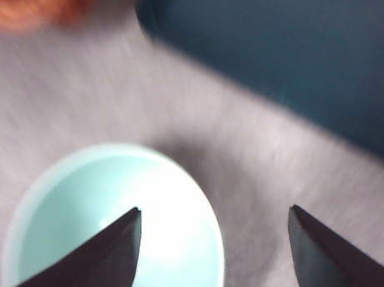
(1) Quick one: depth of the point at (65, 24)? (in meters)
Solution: Maybe 0.299 meters.
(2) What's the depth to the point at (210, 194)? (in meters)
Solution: The point at (210, 194) sits about 0.248 meters away.
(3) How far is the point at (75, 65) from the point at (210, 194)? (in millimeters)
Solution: Straight line: 143 millimeters.
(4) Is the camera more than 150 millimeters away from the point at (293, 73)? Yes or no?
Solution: Yes
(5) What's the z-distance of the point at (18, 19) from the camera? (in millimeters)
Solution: Somewhere near 235 millimeters.
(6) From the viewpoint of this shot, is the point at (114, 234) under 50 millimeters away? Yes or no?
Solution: No
